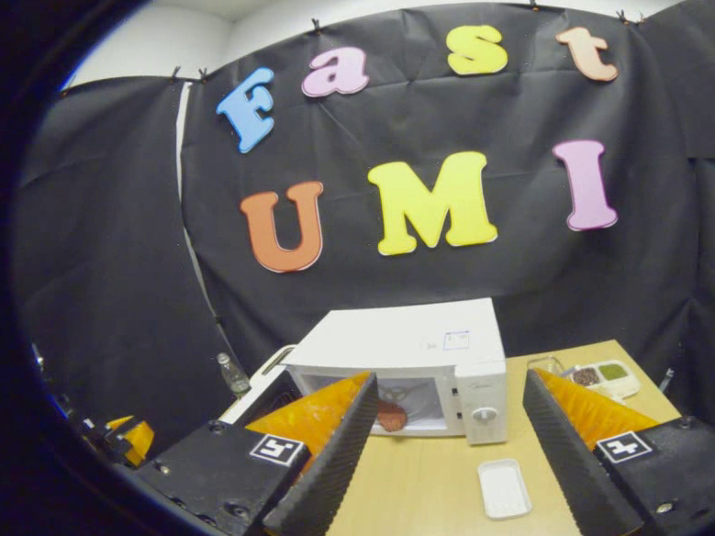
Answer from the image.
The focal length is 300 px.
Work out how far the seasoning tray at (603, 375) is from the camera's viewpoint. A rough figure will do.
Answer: 49 cm.
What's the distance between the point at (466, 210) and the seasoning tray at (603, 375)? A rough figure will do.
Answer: 65 cm.
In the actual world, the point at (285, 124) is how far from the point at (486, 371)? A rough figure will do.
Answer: 97 cm.
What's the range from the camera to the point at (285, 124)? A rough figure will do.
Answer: 86 cm.
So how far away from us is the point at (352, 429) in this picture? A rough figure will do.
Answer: 10 cm.
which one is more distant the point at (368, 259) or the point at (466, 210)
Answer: The point at (368, 259).
